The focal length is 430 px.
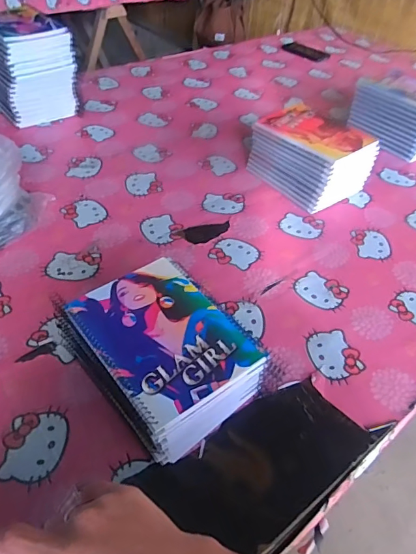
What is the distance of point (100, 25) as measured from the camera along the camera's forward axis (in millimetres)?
2402

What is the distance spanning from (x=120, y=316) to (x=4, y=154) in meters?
0.400

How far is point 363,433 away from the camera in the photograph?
54.4 cm

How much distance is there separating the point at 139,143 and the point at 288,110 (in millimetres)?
351

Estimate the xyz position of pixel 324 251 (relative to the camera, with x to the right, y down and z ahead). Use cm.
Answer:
(21.1, -4.7, 78.9)

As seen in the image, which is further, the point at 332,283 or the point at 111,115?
the point at 111,115

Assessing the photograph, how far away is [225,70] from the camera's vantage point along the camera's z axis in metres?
1.420

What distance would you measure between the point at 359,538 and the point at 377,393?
935 millimetres

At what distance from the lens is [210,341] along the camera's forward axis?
494 mm

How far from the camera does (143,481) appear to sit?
18.92 inches

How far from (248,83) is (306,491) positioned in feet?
3.908

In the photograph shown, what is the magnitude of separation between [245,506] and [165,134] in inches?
33.86

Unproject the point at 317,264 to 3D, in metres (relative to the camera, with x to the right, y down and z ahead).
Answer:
(0.193, -0.021, 0.764)

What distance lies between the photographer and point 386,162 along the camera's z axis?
1057mm

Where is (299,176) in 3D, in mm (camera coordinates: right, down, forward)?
(178, -195, 846)

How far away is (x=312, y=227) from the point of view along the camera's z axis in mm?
835

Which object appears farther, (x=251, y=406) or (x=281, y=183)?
(x=281, y=183)

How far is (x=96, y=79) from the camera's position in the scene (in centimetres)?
127.5

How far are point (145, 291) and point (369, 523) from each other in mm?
1173

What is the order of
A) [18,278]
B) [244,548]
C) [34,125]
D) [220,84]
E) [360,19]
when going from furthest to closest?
[360,19]
[220,84]
[34,125]
[18,278]
[244,548]

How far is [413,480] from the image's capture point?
1.390 metres

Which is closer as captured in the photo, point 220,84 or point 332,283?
point 332,283

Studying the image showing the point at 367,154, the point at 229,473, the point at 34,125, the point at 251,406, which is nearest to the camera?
the point at 229,473
